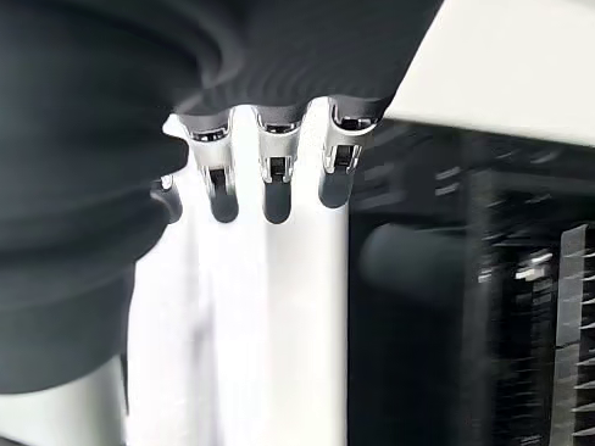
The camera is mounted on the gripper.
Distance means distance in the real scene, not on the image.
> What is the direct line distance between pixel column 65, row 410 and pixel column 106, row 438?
The distance is about 1.1 cm.
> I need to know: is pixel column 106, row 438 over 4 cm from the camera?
Yes
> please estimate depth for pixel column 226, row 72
Roughly 7.1 cm from the viewpoint.
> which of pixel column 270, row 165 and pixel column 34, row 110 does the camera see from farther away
Farther: pixel column 270, row 165
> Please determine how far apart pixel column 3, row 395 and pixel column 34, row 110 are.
My estimate is 4.1 cm.
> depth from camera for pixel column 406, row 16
That's 7.0 cm.
